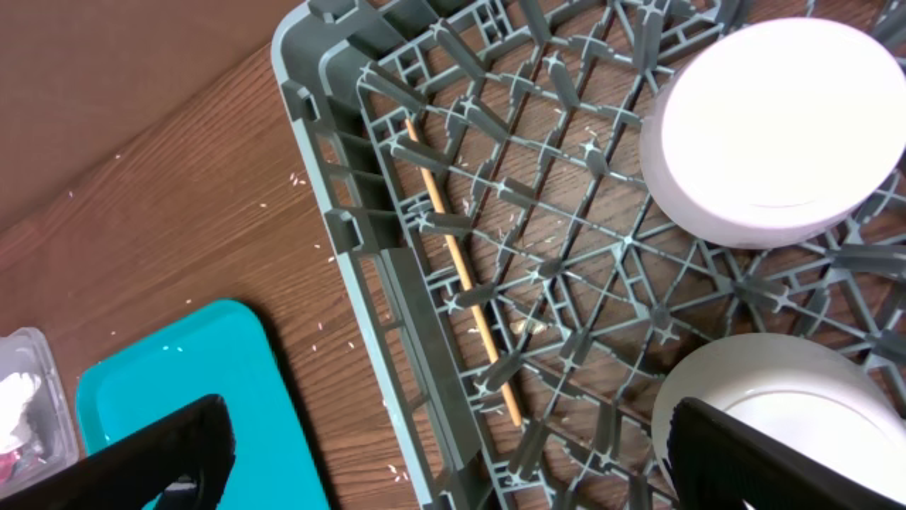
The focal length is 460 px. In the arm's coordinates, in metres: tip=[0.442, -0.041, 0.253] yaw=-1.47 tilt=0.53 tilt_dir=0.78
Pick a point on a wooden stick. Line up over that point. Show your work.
Wooden stick: pixel (476, 309)
Where the gripper would land: (570, 297)
Gap right in the picture ~ -0.065 m
Gap up in the picture ~ -0.010 m
Picture right, in the arm's axes = (cos(yaw), sin(yaw)) = (cos(-1.47), sin(-1.47)) = (0.101, -0.995)
Picture up, in the arm's axes = (-sin(yaw), cos(yaw)) = (0.995, 0.101)
Move = gap right * picture right + gap up * picture up = -0.065 * (0.101, -0.995) + (-0.010) * (0.995, 0.101) = (-0.017, 0.064) m
New position = tip + move = (0.442, -0.041) + (-0.017, 0.064) = (0.425, 0.023) m
Distance to move = sqrt((-0.017)**2 + 0.064**2) = 0.066 m
Already lined up (within 0.02 m)? 0.066 >= 0.02, so no
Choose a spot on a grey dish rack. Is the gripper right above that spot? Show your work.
Grey dish rack: pixel (354, 91)
Where the gripper would land: (570, 297)
Gap right in the picture ~ -0.173 m
Gap up in the picture ~ 0.160 m
Picture right, in the arm's axes = (cos(yaw), sin(yaw)) = (cos(-1.47), sin(-1.47)) = (0.101, -0.995)
Picture up, in the arm's axes = (-sin(yaw), cos(yaw)) = (0.995, 0.101)
Move = gap right * picture right + gap up * picture up = -0.173 * (0.101, -0.995) + 0.160 * (0.995, 0.101) = (0.142, 0.188) m
New position = tip + move = (0.442, -0.041) + (0.142, 0.188) = (0.584, 0.147) m
Distance to move = sqrt(0.142**2 + 0.188**2) = 0.236 m
Lined up (within 0.02 m)? 0.236 >= 0.02, so no
